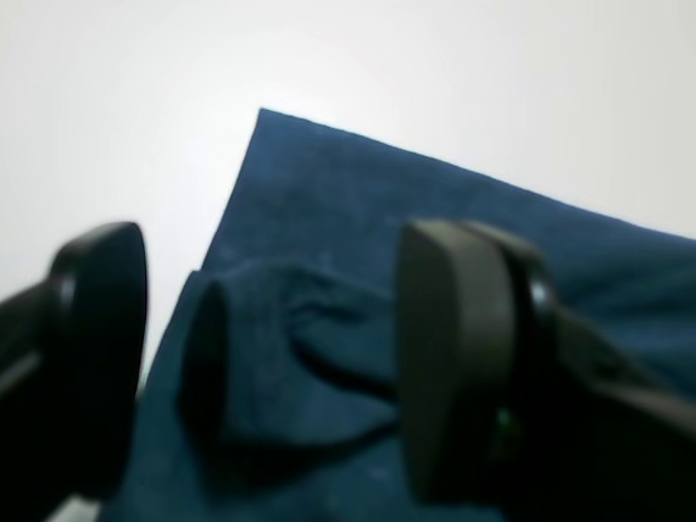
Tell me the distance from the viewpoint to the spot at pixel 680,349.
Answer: About 210 mm
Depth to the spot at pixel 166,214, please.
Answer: About 212 mm
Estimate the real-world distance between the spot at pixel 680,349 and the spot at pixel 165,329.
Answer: About 155 mm
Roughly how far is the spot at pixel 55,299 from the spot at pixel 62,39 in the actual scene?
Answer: About 168 mm
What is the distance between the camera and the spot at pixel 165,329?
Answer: About 189 mm
